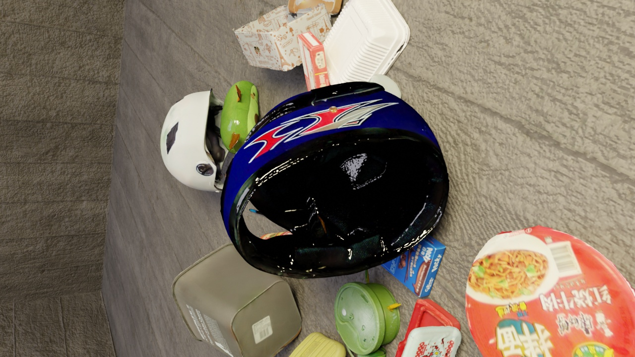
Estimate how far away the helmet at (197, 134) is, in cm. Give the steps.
Edge pixels: (199, 91), (199, 190)
Physical size: about 23.8 cm
Size in the image = 190 - 91 = 99 px
Focal length: about 460 px
Distance = focal length * physical size / size in the image = 460 * 23.8 / 99 = 110.6 cm
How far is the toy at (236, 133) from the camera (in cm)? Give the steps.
Edge pixels: (230, 89), (224, 173)
Physical size: about 20.1 cm
Size in the image = sqrt((230 - 224)^2 + (173 - 89)^2) = 84 px
Distance = focal length * physical size / size in the image = 460 * 20.1 / 84 = 110.1 cm
